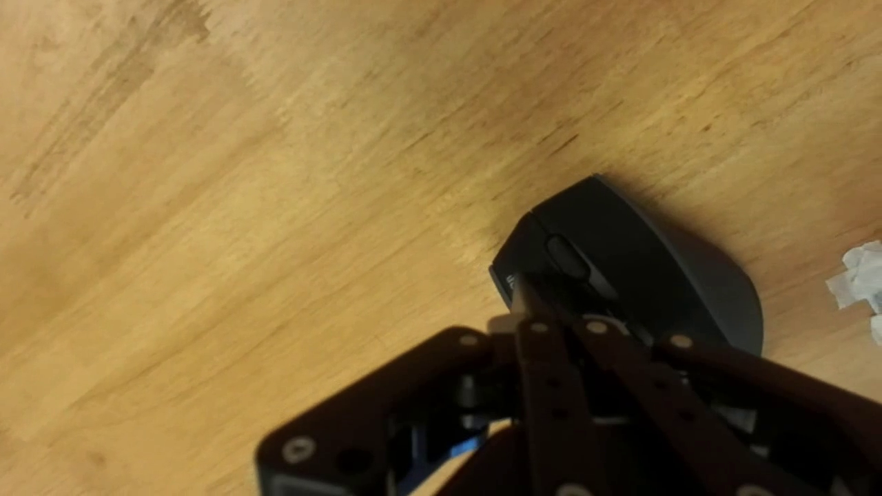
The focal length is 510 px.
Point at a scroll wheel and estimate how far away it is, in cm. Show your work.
Pixel: (568, 256)
Endpoints: (549, 239), (587, 280)
Span in the image = √((587 - 549)² + (280 - 239)²) = 56 px
Real span ≈ 1.9 cm
Depth = focal length × real span / span in the image = 510 × 1.9 / 56 = 17.3 cm
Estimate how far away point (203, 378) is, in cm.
24.6
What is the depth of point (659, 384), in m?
0.10
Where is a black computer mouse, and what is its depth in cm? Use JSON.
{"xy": [637, 264], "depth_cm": 16.3}
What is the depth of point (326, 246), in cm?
21.3
